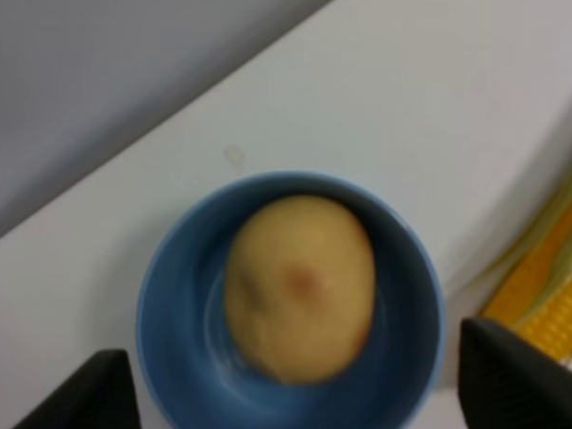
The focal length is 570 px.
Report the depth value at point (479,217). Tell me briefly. Maybe 27.0 centimeters.
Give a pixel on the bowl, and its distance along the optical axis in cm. (169,313), 22.9 centimeters
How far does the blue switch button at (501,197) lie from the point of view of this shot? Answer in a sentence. I can't find the blue switch button in this picture.
